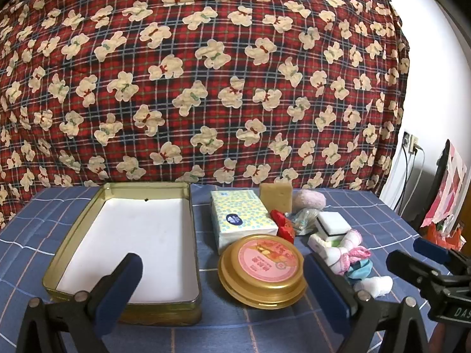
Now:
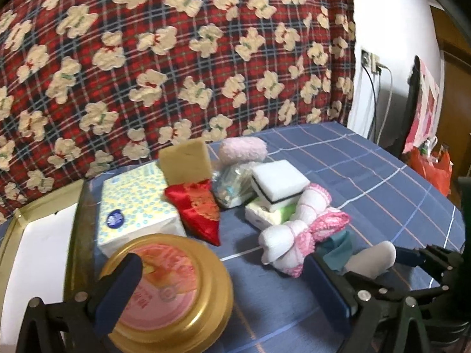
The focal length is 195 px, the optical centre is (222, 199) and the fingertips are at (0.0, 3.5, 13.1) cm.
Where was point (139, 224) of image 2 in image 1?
[254, 226]
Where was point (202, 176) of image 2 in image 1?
[284, 211]
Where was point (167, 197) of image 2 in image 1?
[272, 215]
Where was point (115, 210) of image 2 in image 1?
[232, 214]
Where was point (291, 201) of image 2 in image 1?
[338, 238]
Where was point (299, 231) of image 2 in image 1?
[343, 252]
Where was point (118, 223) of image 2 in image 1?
[237, 222]
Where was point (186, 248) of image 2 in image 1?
[288, 245]
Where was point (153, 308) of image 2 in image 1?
[272, 271]
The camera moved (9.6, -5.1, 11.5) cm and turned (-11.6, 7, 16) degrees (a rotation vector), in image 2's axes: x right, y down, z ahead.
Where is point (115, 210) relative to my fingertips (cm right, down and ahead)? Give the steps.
Same point in image 1: (232, 214)
Lens distortion: too large to triangulate
Depth by eye ≈ 19.5 cm
Right of the camera ≈ -12.0 cm
Down from the camera ≈ 1.2 cm
From the fingertips = (right, down, depth) − fingertips = (-12.0, 1.2, 19.5) − (0.0, 3.5, 13.1) = (-12.0, -2.3, 6.4) cm
Between the fingers? no
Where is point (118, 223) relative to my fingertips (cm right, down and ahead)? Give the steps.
Same point in image 1: (237, 222)
Lens distortion: too large to triangulate
Depth by eye ≈ 18.0 cm
Right of the camera ≈ -10.8 cm
Down from the camera ≈ 2.5 cm
From the fingertips = (right, down, depth) − fingertips = (-10.8, 2.5, 18.0) − (0.0, 3.5, 13.1) = (-10.8, -1.0, 4.9) cm
Between the fingers? no
